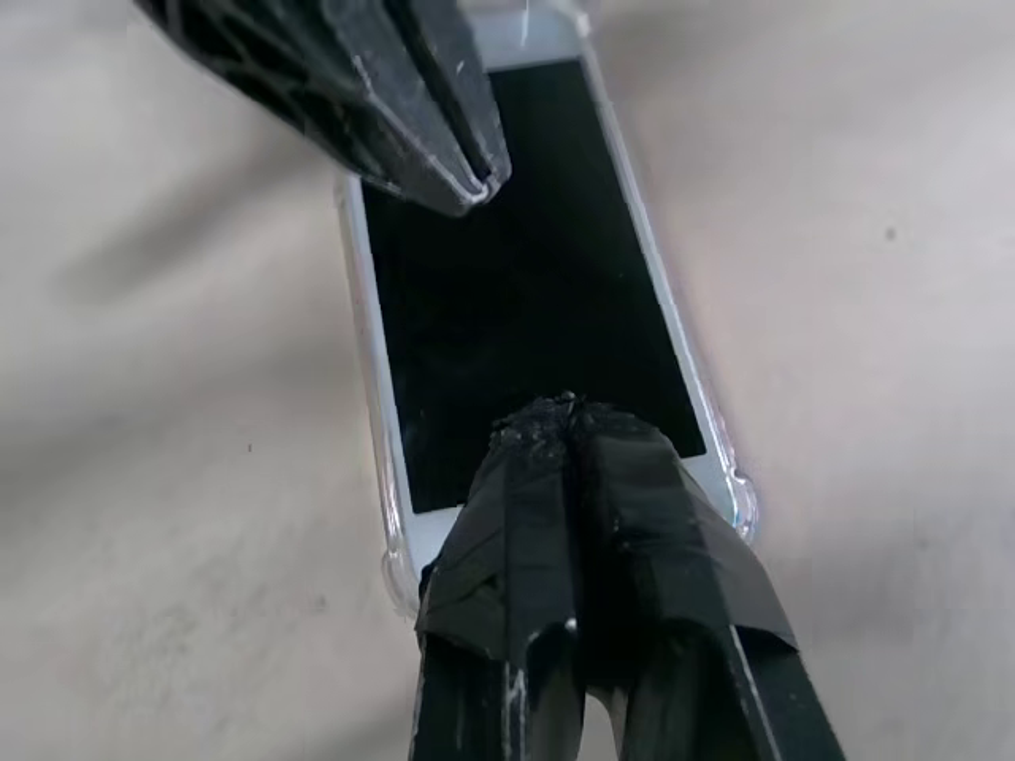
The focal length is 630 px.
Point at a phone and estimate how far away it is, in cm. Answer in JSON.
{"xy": [467, 349], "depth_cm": 11.2}
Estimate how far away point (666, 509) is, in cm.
6.4
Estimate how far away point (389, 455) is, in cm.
10.7
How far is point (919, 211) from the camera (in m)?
0.13
